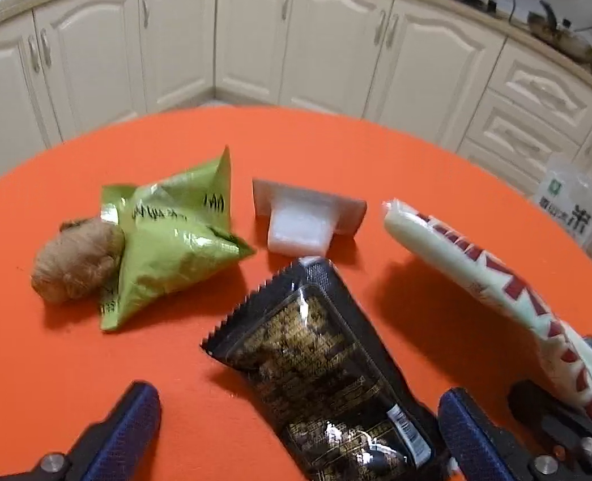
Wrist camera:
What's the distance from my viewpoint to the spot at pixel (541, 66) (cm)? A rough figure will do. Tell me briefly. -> Estimated at 80 cm.
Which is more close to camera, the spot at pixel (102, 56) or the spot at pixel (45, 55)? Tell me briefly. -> The spot at pixel (45, 55) is closer to the camera.
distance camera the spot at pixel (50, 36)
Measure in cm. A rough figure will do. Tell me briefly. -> The spot at pixel (50, 36) sits about 68 cm away.
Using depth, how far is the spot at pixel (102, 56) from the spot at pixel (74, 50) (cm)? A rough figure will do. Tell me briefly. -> Roughly 10 cm in a straight line.
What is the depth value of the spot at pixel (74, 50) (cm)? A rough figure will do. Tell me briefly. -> The depth is 77 cm.
